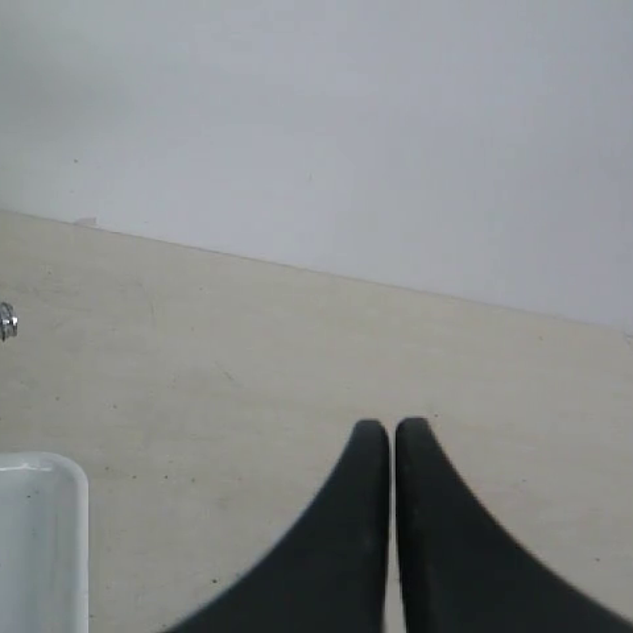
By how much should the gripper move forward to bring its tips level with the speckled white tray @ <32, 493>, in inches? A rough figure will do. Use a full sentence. Measured along the approach axis, the fingertips are short of the speckled white tray @ <32, 493> by 8 inches.
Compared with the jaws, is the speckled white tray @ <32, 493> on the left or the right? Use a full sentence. Relative to the gripper, the speckled white tray @ <32, 493> is on the left.
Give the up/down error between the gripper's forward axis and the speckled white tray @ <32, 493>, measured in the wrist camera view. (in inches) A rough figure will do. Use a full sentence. On the wrist cam picture, the speckled white tray @ <32, 493> is away from where the fingers aim, vertically, by 6 inches down.
